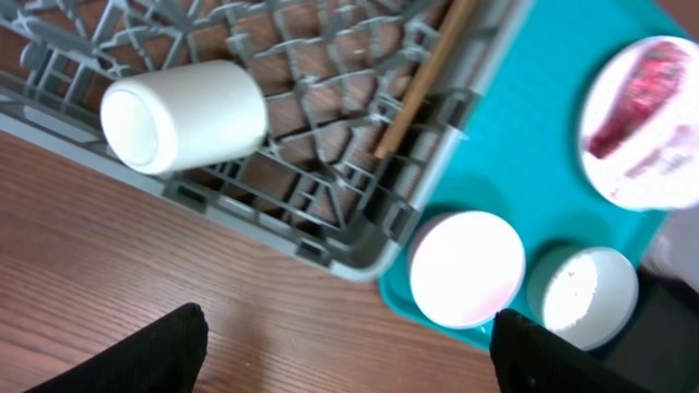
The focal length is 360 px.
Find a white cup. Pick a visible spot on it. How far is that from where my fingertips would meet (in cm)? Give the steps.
Where the fingertips would meet: pixel (347, 322), depth ≈ 9.5 cm
White cup: pixel (182, 114), depth ≈ 21.1 cm
Forward = object depth − fingertip depth = 21.1 − 9.5 = 11.6 cm
Right of the fingertips ≈ -9.9 cm
Down from the fingertips ≈ -8.3 cm
Distance = √(forward² + right² + down²) = √(11.6² + (-9.9)² + (-8.3)²) = 17.4 cm
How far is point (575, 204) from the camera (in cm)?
41.5
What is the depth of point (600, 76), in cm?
37.1
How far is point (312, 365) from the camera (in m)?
0.390
